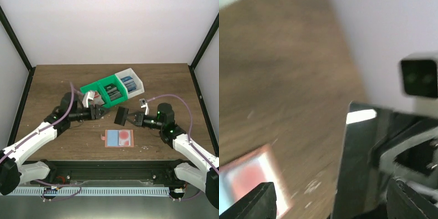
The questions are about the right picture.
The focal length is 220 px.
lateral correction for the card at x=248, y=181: left
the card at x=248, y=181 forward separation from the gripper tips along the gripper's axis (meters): 0.151
